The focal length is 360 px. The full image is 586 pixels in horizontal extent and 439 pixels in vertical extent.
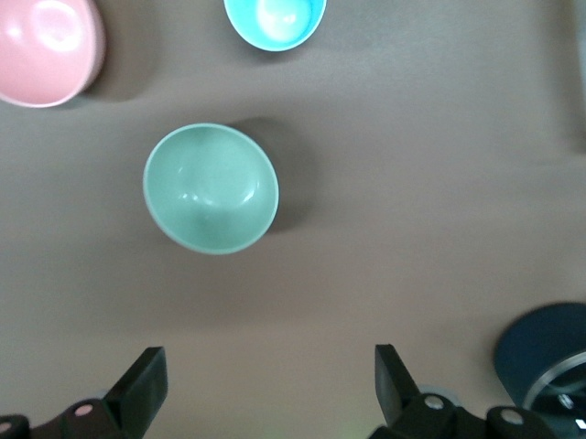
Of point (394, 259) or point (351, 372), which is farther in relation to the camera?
point (351, 372)

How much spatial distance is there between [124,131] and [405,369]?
0.381m

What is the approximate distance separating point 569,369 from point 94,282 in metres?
0.574

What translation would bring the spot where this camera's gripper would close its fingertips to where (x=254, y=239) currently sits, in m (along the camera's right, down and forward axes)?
(-0.032, -0.041, 0.207)

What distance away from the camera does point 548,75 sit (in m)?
0.347

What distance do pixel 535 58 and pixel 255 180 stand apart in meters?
0.305

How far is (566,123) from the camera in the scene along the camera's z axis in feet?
1.190

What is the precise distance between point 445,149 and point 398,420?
0.339 metres

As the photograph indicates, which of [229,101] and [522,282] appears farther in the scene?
[522,282]

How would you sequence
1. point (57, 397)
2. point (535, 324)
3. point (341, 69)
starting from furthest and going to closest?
1. point (57, 397)
2. point (535, 324)
3. point (341, 69)

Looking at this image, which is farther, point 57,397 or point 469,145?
point 57,397

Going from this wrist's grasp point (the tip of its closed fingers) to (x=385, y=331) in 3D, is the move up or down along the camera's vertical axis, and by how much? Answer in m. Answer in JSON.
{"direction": "down", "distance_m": 0.088}

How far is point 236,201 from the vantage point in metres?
0.404

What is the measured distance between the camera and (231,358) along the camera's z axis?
500 mm

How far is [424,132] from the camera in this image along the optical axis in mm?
374

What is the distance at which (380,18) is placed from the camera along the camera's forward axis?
33.7 cm

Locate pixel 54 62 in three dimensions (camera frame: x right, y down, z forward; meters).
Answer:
(-0.246, -0.162, 0.358)

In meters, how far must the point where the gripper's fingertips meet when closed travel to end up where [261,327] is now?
0.327

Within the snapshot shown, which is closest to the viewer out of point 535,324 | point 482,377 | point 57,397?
point 535,324

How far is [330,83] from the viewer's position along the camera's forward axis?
1.186ft

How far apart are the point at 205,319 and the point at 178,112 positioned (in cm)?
26.9

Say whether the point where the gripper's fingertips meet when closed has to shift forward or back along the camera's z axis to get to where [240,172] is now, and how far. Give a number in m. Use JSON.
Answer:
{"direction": "forward", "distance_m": 0.226}

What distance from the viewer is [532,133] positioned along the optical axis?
368 mm

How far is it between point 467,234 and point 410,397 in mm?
347

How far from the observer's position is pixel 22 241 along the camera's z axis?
1.465 ft

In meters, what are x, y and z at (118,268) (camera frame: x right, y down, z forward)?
(-0.228, 0.061, 0.454)

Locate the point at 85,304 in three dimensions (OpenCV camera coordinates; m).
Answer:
(-0.285, 0.113, 0.477)
